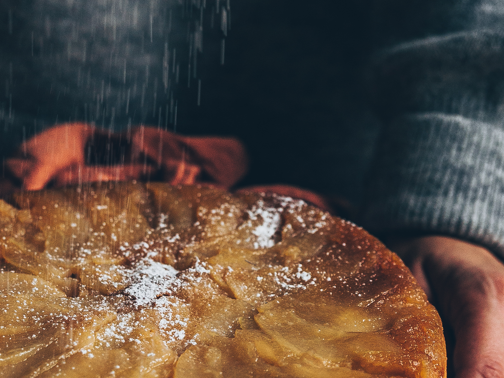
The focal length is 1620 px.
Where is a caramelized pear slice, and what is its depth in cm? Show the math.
Location: (324, 339)
Opposite edges: (258, 329), (401, 350)
Size in pixels = √((401 − 258)² + (350 − 329)²) = 145 px
Real size ≈ 5.9 cm
Depth = focal length × real size ÷ size in pixels = 1620 × 5.9 ÷ 145 = 65.9 cm
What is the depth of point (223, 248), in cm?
74.0
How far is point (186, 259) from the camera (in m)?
0.73
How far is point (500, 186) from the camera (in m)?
0.82
